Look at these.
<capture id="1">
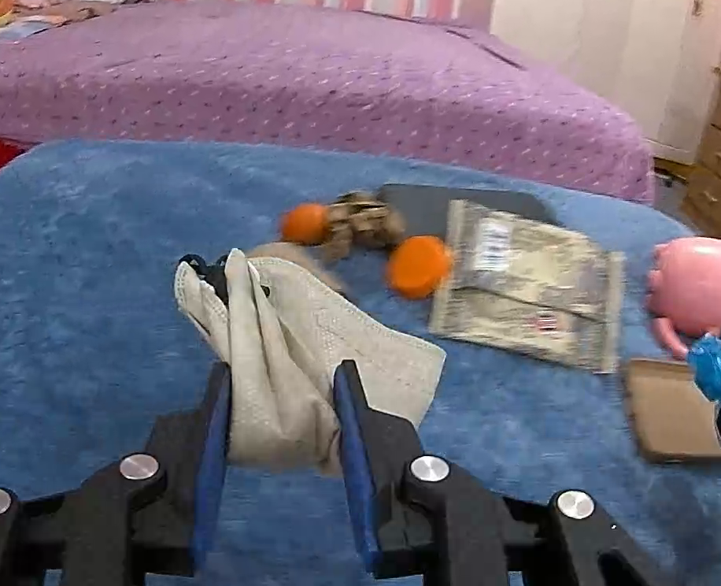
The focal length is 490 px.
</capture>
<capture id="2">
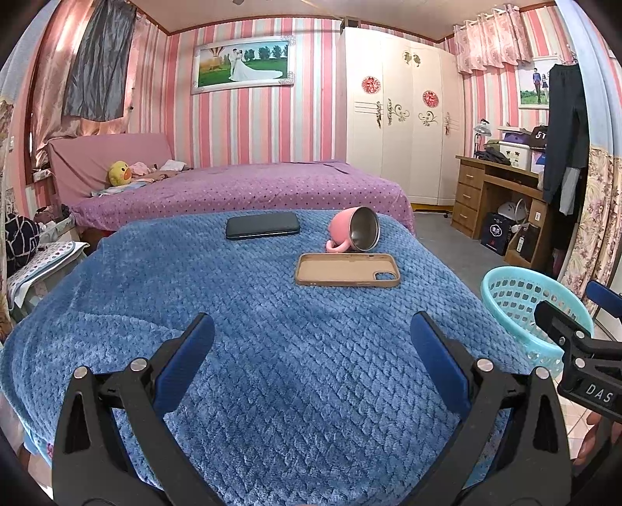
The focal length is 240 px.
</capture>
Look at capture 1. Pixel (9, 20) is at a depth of 124.4cm.
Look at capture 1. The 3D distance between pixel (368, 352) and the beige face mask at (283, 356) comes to 4.7cm.
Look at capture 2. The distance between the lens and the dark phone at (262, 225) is 48.9cm.
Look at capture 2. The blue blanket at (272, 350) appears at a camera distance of 21.2cm.
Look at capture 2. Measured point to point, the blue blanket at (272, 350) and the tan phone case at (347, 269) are 18.0cm apart.
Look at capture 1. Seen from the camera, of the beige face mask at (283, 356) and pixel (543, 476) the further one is pixel (543, 476).
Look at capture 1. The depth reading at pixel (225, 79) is 86.9cm.
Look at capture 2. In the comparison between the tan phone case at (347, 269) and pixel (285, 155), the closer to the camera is the tan phone case at (347, 269).
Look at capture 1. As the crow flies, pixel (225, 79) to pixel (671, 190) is 241.3cm.
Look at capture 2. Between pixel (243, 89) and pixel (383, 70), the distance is 169.5cm.
